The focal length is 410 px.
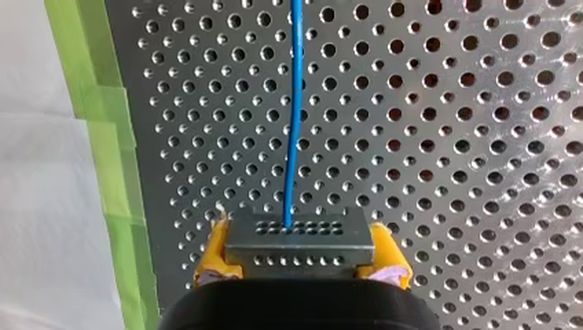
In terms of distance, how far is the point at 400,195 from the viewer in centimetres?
27.8

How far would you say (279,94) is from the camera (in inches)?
10.79

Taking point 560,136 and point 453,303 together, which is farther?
point 453,303

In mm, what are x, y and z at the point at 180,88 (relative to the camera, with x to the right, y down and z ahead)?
(-79, -62, 292)

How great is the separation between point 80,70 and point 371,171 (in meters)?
0.23

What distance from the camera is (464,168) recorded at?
0.26 meters

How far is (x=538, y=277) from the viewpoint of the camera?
10.78 inches

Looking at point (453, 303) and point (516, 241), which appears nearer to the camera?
point (516, 241)

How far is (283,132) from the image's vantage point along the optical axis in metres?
0.28

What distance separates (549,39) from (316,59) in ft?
0.42

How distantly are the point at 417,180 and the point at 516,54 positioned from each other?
0.301 feet

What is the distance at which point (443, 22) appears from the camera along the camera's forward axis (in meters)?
0.23

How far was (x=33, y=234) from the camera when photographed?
404 millimetres

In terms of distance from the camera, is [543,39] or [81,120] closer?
[543,39]

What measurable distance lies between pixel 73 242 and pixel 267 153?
223 mm

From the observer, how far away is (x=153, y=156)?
32.0 centimetres

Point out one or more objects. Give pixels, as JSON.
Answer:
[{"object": "connector", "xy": [299, 233]}]

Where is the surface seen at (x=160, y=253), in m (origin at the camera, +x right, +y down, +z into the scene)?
(-0.114, 0.066, 0.356)
